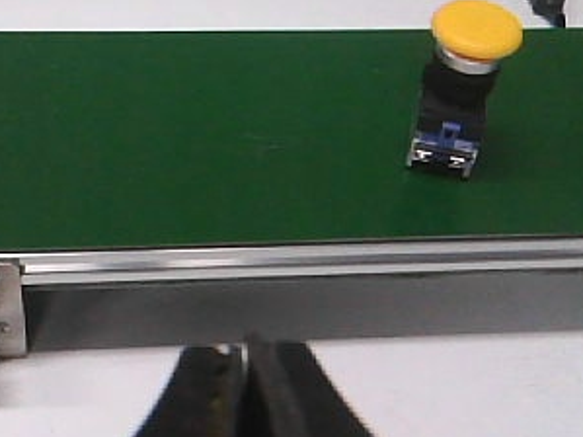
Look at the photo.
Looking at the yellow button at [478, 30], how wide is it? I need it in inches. 1.5 inches
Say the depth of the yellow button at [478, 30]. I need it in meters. 0.407 meters
